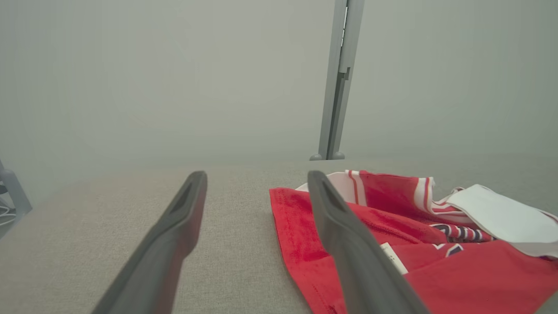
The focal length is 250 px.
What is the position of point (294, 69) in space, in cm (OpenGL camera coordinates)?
(4.1, 23.6, -68.8)

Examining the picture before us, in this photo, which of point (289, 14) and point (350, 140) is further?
point (350, 140)

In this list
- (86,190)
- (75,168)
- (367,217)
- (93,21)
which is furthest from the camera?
(75,168)

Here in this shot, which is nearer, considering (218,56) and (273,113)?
(218,56)

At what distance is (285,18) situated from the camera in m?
0.63

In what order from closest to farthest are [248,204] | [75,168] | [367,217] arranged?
[367,217] → [248,204] → [75,168]

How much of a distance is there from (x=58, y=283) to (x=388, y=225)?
35.0 centimetres

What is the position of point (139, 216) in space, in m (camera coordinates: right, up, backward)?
(-0.191, -0.081, -0.333)

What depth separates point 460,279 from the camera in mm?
236

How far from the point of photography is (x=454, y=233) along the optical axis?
0.924 feet

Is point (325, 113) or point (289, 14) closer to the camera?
point (289, 14)

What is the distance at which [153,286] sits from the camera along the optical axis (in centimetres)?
5.8

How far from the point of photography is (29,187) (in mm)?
717

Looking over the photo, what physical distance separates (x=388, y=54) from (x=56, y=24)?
83.8 centimetres

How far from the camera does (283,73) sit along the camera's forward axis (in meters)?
0.69

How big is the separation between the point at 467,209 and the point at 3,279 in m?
0.52

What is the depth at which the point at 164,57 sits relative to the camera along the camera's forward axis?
619mm

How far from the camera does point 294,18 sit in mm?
632

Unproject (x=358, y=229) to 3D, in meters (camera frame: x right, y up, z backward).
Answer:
(0.023, -0.021, -0.075)

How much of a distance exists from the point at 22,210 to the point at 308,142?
947 millimetres

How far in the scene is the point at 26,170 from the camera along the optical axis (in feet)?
2.26

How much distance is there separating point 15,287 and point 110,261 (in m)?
0.10

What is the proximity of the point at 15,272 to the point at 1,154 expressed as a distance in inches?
26.58
